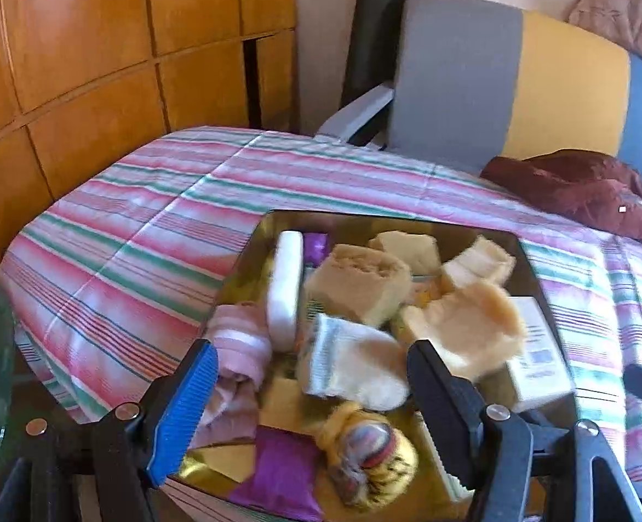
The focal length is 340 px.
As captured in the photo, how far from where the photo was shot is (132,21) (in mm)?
549

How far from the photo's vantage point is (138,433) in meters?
0.069

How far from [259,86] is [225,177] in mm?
756

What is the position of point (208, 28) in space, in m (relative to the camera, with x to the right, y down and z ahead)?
(-0.324, -0.678, 0.776)

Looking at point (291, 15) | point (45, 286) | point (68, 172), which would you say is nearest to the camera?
point (45, 286)

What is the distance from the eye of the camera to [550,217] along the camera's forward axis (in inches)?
16.40

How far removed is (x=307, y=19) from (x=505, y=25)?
2.649 feet

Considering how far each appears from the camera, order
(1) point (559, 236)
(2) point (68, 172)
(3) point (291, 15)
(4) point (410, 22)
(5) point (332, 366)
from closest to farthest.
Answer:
(5) point (332, 366), (1) point (559, 236), (2) point (68, 172), (4) point (410, 22), (3) point (291, 15)

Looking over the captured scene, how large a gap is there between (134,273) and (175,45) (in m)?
0.707

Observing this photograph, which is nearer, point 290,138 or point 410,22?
point 290,138

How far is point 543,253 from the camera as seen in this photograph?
0.362 meters

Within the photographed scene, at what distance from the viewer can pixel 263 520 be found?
17.5 cm

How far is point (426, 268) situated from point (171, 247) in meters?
0.286

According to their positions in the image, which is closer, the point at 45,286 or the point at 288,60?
the point at 45,286

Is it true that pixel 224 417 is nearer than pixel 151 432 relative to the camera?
No

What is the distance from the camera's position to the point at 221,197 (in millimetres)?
458

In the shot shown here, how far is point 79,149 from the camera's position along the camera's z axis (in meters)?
0.569

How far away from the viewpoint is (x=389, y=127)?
3.310 feet

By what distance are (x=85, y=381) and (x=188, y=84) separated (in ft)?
2.768

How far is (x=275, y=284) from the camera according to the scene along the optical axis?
0.246 m

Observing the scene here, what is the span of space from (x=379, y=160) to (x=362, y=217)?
9.22 inches

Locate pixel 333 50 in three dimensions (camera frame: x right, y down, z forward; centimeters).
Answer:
(5.9, -86.2, 119.5)

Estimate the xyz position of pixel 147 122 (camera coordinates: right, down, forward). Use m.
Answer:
(-0.443, -0.353, 0.727)
